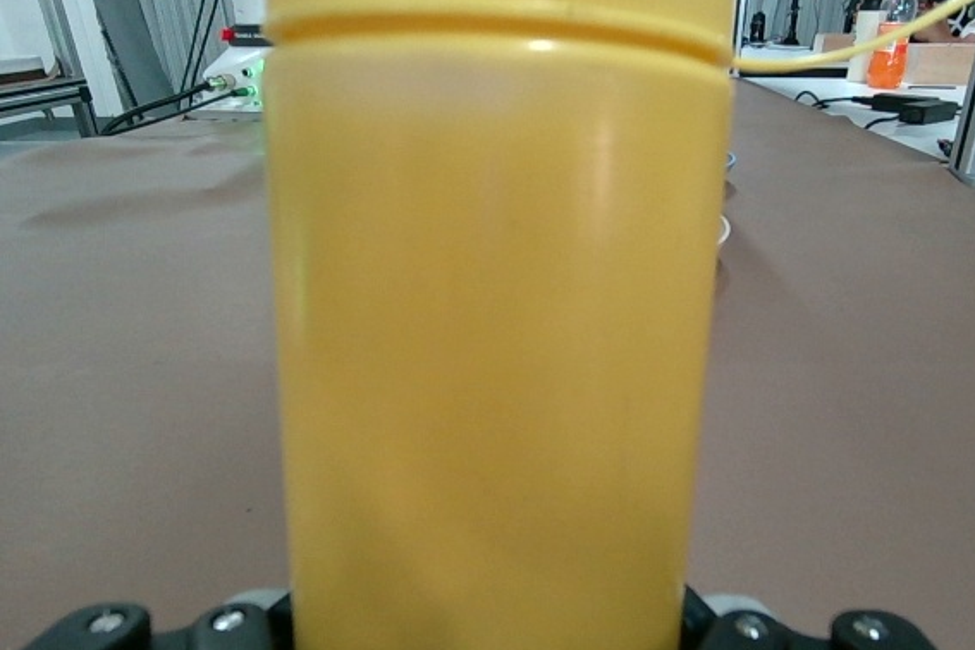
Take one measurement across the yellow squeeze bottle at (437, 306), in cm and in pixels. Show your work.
Real size ≈ 5.7 cm
Opposite edges: (275, 306), (711, 306)
Size in the image = 711 − 275 = 436 px
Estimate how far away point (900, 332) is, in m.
0.389
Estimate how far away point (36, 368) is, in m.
0.362
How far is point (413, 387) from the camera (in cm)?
7.8
